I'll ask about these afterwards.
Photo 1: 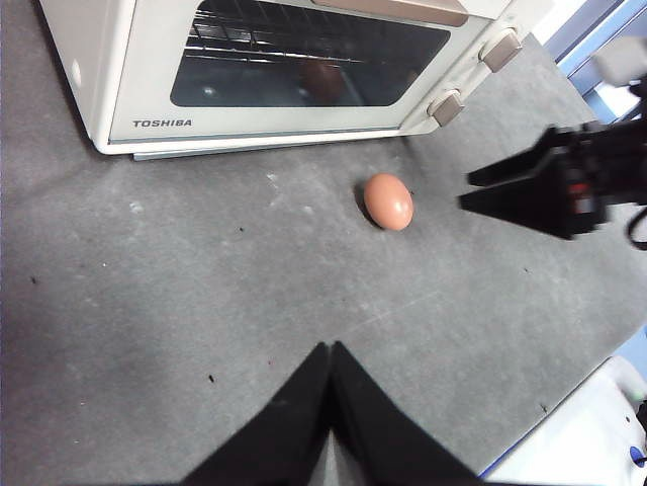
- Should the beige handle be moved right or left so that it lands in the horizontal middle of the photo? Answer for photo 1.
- left
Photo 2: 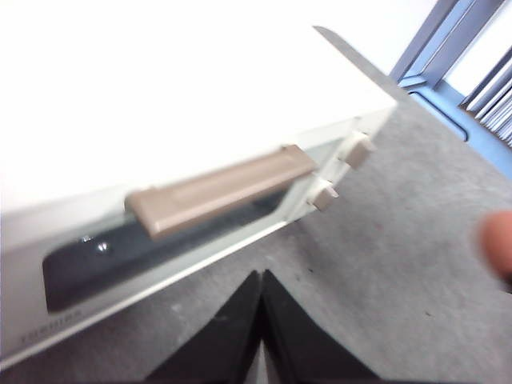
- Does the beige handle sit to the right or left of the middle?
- left
